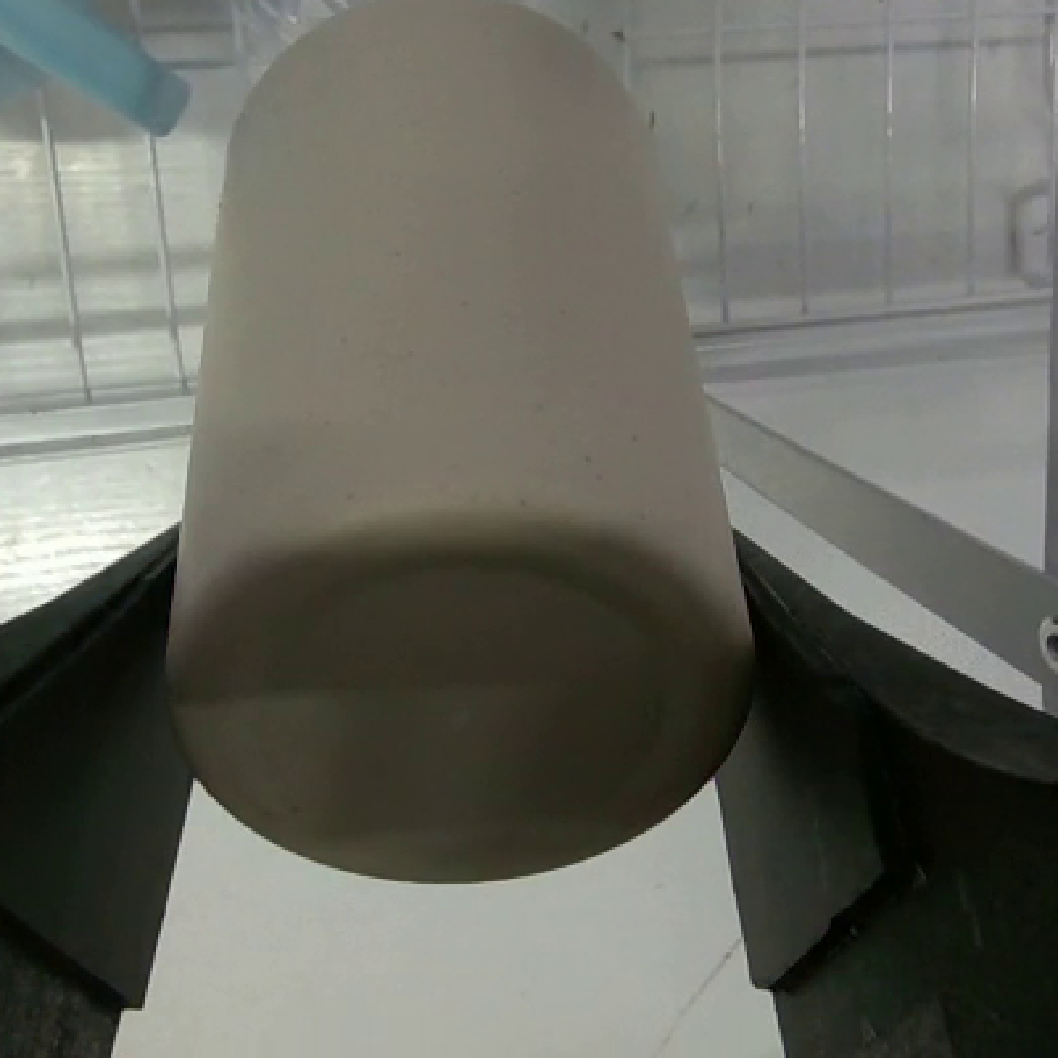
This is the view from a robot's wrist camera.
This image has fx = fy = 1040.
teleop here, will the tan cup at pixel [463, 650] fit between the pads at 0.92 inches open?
No.
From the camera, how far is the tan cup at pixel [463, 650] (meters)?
It's roughly 0.098 meters from the lens.
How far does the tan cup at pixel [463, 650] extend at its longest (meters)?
About 0.113 meters.
